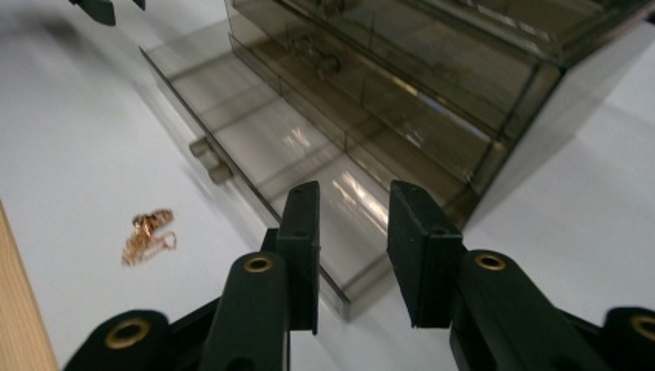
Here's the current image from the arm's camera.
Operator: Roughly how far is the point at (x=210, y=183) from the point at (x=167, y=277) in the actual scene? Round it. Spell it out.
Robot: six centimetres
Operator: Please tell me the depth of the point at (x=649, y=235) as seen from the camera. Round it. Spell it out.
Robot: eighteen centimetres
Operator: The point at (x=210, y=183) is it farther from camera than the point at (x=167, y=277)? (Y/N)
Robot: Y
Operator: Which one is more in the foreground, the point at (x=99, y=212) or the point at (x=125, y=306)?
Robot: the point at (x=125, y=306)
Operator: Give the depth of the point at (x=102, y=206) relative to the camera. Round it. Spell it out.
Robot: nineteen centimetres
Operator: Estimate the distance between the camera and the point at (x=203, y=197). Round it. Spell it out.
Robot: twenty centimetres
